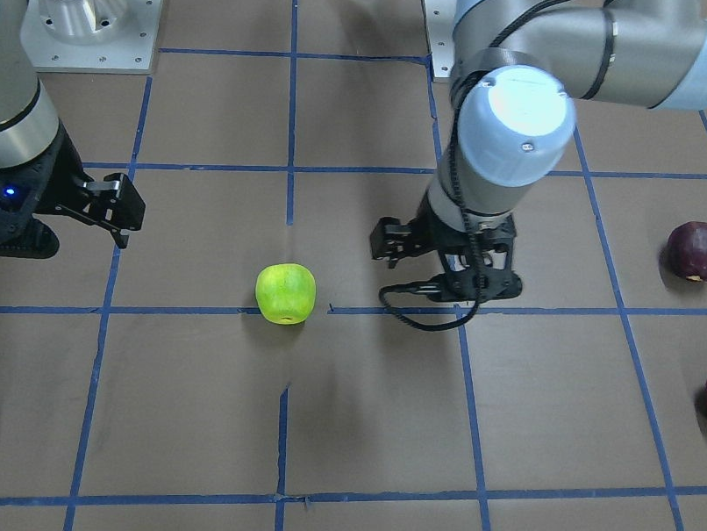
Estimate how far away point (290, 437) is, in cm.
76.8
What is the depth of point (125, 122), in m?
1.00
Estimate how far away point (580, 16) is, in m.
0.52
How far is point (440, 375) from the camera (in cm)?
81.8
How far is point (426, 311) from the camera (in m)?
0.86
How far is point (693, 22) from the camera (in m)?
1.18
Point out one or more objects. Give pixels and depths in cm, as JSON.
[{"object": "dark red apple", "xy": [698, 253], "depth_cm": 85.9}]
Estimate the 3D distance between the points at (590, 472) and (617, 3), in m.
0.57
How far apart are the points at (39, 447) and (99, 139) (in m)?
0.47
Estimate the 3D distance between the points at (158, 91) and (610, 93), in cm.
76.1
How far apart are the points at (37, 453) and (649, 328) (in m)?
0.83
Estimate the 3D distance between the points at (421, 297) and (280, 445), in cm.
27.9
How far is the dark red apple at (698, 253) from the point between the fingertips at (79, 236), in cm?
80.7
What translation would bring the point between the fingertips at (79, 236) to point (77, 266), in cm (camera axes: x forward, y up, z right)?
24.3, -4.9, -10.5
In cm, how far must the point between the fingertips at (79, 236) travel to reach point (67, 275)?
27.1
